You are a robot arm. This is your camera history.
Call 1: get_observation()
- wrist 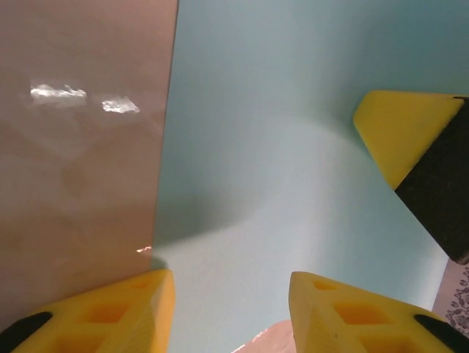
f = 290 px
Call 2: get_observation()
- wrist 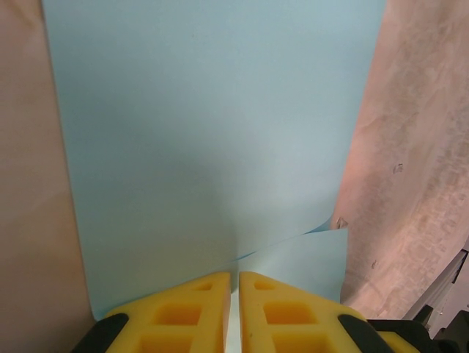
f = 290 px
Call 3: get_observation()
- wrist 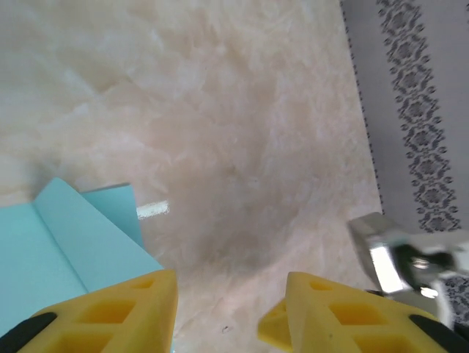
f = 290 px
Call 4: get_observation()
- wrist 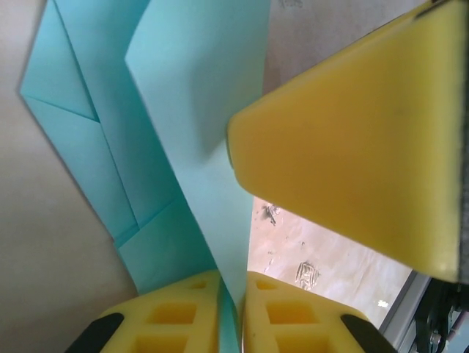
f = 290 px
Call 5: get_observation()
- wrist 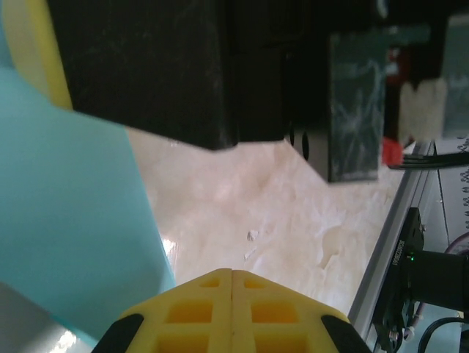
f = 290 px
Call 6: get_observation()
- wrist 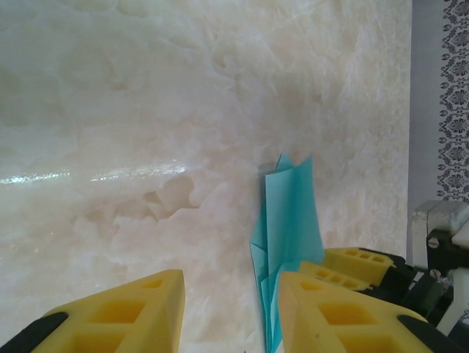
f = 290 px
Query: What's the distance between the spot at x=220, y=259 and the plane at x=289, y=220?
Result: Roughly 99 millimeters in a straight line.
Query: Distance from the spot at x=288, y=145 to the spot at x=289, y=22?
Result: About 121 millimeters, straight-line.
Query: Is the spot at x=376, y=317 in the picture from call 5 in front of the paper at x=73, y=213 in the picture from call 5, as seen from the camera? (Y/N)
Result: N
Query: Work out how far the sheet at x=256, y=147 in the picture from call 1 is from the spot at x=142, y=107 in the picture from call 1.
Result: It comes to 46 millimeters.
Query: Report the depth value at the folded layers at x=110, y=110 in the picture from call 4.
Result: Around 70 millimeters.
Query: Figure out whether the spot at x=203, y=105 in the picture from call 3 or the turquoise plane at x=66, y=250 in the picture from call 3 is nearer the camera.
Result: The turquoise plane at x=66, y=250 in the picture from call 3 is in front.
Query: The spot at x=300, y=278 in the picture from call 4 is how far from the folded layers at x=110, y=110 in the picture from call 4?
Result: ~107 millimeters
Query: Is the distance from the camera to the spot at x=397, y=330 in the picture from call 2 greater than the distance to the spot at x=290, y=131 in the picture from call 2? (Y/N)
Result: Y
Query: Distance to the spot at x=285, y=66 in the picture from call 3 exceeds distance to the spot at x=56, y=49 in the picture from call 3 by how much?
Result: The gap is 195 millimeters.
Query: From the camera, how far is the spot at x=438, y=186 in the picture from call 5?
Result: Roughly 569 millimeters.
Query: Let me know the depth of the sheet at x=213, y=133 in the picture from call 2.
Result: I'd say 70 millimeters.
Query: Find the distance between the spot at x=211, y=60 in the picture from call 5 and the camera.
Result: It's roughly 42 millimeters from the lens.
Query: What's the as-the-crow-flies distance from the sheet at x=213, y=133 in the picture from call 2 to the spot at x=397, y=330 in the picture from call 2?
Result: About 112 millimeters apart.
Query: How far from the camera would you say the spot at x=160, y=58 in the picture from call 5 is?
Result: Depth: 46 millimeters.
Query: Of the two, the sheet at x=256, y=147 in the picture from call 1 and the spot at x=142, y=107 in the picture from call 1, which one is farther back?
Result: The sheet at x=256, y=147 in the picture from call 1 lies farther out.
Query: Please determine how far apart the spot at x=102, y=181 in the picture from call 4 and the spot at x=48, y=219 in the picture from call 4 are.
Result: That's roughly 14 millimeters.
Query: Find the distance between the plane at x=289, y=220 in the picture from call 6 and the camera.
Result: It's about 299 millimeters away.
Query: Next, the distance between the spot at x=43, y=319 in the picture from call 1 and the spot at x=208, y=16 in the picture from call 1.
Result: The distance is about 83 millimeters.
